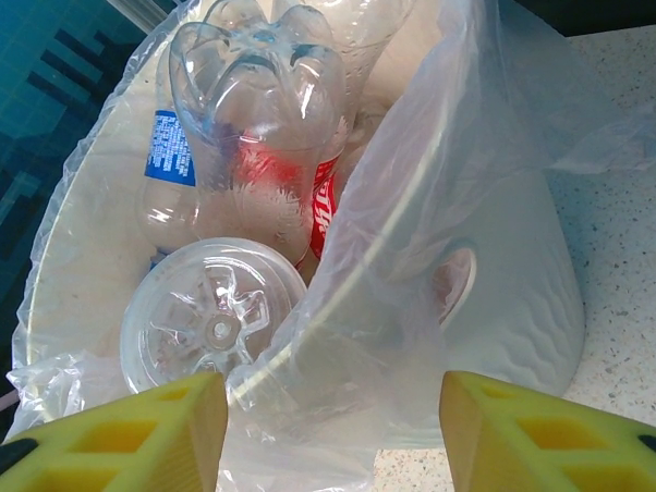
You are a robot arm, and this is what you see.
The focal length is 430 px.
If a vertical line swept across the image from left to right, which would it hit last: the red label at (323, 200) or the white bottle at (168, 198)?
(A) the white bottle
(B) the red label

B

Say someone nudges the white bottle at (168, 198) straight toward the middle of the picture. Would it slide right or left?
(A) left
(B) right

B

